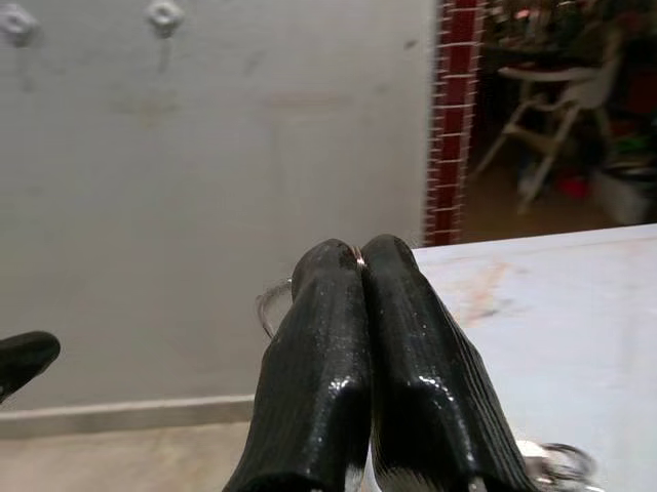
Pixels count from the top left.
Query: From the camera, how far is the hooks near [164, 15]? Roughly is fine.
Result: It's 30 in away.
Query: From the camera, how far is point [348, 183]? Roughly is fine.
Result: It's 34 in away.
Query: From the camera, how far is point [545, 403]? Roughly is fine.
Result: It's 10 in away.
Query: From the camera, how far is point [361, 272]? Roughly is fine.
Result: It's 3 in away.
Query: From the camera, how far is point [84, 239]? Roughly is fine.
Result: It's 34 in away.
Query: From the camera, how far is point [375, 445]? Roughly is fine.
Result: It's 3 in away.
